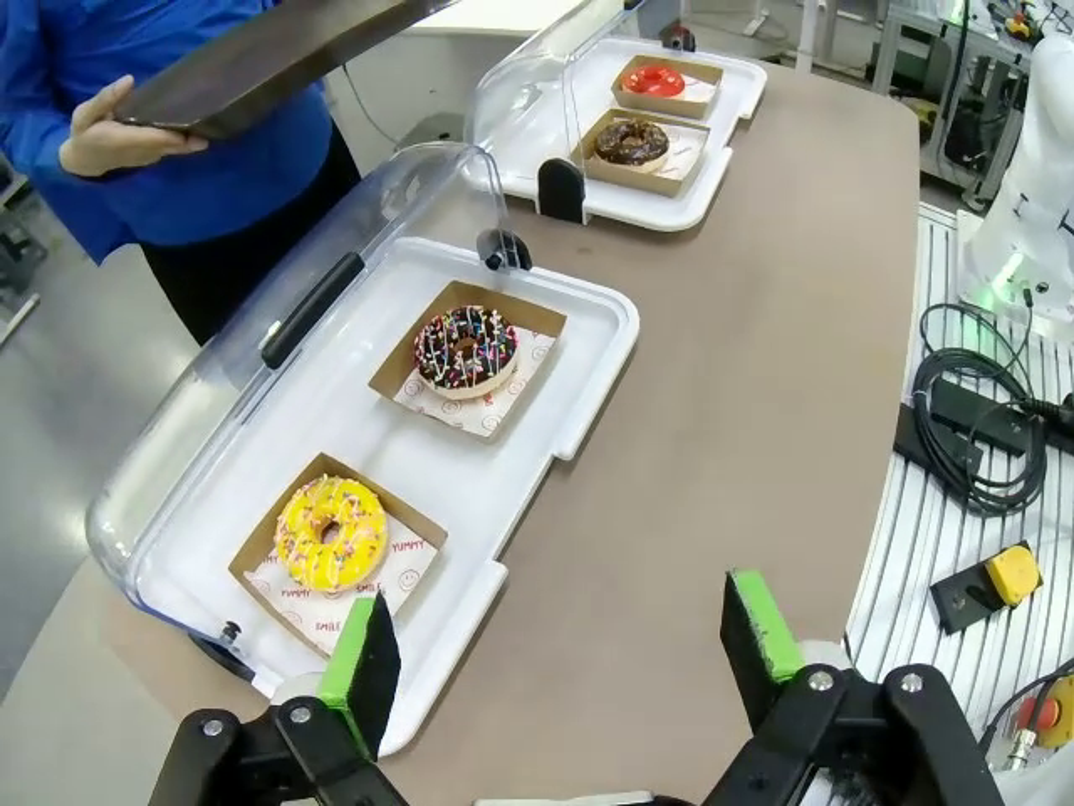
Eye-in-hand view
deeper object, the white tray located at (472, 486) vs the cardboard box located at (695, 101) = The cardboard box
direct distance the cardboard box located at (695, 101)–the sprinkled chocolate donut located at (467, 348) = 0.499 m
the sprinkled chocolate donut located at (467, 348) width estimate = 0.092 m
